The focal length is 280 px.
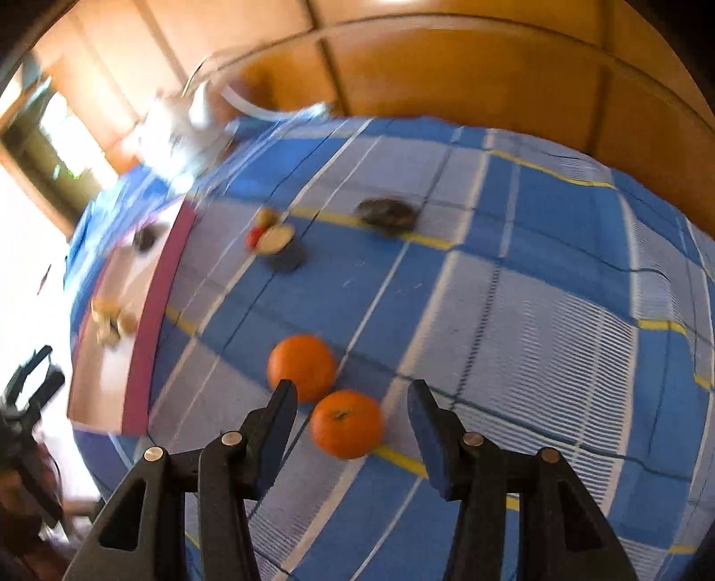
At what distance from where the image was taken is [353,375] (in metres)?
0.176

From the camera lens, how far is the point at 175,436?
178 millimetres

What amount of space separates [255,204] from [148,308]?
6.61 inches

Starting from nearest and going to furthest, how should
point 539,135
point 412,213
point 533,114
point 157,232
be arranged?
point 412,213 < point 533,114 < point 539,135 < point 157,232

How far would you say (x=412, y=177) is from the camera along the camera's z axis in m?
0.250

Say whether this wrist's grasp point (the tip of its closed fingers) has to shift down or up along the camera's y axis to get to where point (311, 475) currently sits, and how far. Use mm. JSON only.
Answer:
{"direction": "down", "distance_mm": 66}

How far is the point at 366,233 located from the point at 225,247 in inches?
6.02

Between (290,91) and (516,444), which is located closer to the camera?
(516,444)

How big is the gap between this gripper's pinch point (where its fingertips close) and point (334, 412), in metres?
0.019

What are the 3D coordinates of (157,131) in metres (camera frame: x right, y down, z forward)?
(-0.317, -0.296, 0.290)

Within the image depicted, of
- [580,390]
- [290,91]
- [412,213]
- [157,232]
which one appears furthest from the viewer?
[290,91]

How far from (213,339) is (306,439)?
11.9 cm

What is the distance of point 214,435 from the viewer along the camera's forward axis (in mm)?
173

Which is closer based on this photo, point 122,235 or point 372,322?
point 372,322

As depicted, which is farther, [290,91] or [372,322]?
[290,91]

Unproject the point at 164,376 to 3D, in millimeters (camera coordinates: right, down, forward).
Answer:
(-174, 60, 208)

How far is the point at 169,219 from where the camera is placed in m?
0.319

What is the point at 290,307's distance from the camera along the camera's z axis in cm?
21.2

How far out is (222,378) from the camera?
19.6cm

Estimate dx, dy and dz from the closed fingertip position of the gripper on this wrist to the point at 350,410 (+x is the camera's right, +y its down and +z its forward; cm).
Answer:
(-0.2, 1.4, 0.5)

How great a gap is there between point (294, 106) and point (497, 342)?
0.499 m

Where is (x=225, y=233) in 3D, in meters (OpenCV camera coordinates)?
(-0.142, -0.089, 0.279)

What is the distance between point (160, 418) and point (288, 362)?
153 millimetres

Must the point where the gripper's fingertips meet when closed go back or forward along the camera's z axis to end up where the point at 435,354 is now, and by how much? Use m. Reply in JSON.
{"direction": "forward", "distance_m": 0.040}

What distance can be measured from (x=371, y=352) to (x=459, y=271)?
8.9cm

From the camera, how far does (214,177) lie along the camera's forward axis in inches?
14.38

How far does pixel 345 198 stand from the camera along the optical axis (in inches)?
10.16
